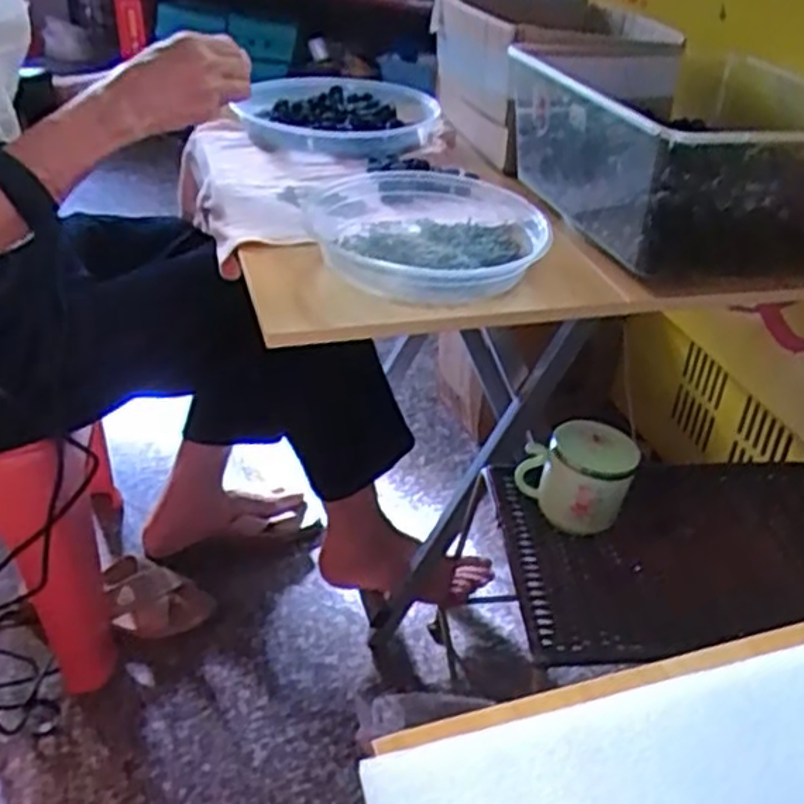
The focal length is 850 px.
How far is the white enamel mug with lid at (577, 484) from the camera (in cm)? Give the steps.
Edge pixels: (605, 423), (557, 528)
Actual size ≈ 11.1 cm
Size in pixels = sqrt((605 - 557)^2 + (528 - 423)^2) = 115 px
Depth = focal length * actual size / size in pixels = 850 * 11.1 / 115 = 82.0 cm
